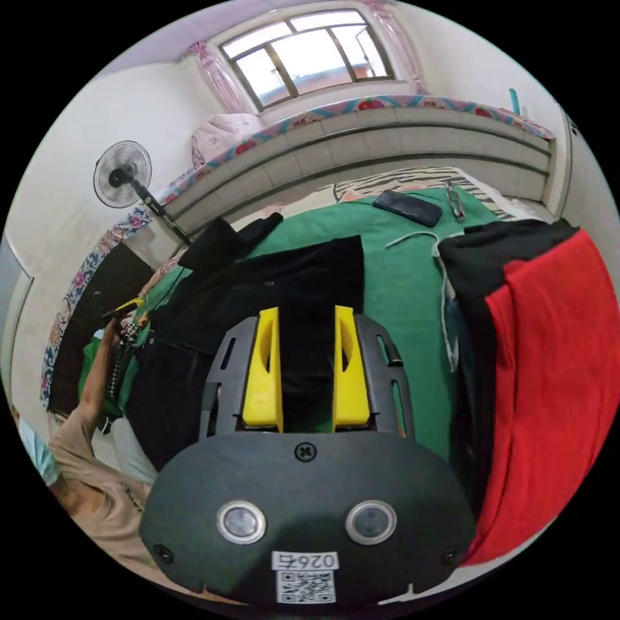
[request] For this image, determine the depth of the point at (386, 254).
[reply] 0.387 m
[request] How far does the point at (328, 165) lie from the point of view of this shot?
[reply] 1.017 m
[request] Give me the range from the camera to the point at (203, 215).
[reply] 1.368 m
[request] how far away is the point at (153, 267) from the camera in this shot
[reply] 1.289 m
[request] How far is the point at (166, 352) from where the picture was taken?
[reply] 0.465 m
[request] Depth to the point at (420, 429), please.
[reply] 0.208 m
